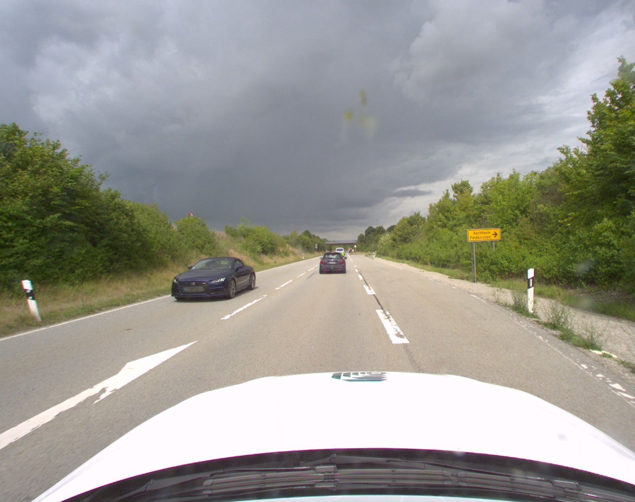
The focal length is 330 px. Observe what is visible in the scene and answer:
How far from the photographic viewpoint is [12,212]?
1210 cm

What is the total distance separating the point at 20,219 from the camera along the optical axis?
12.7 m

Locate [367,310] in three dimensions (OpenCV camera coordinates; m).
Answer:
(1.30, 1.48, 8.27)

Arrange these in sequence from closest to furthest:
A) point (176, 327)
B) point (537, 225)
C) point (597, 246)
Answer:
point (176, 327) → point (597, 246) → point (537, 225)

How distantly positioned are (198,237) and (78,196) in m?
16.0

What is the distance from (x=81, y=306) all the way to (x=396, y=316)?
32.5ft

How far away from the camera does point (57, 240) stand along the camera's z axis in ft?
46.2

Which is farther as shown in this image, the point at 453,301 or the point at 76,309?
the point at 76,309

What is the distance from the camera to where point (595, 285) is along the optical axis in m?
10.2

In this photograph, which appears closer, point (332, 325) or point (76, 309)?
point (332, 325)

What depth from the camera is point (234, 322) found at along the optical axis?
299 inches

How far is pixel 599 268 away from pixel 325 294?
9.00 meters

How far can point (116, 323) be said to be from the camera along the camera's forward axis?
8.18 m

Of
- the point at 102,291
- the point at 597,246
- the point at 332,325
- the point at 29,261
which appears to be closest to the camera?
the point at 332,325

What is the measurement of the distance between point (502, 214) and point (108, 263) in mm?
21274

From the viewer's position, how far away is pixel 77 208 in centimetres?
1447

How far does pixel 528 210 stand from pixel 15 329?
20.3 m

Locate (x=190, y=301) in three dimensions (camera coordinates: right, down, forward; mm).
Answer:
(-3994, 1600, 11279)

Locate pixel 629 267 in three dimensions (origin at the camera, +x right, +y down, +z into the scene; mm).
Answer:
(8272, 430, 7927)

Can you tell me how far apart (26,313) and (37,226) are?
4446 millimetres

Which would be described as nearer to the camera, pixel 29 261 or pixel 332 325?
pixel 332 325

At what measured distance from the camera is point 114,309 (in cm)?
1041

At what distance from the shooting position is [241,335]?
648 cm
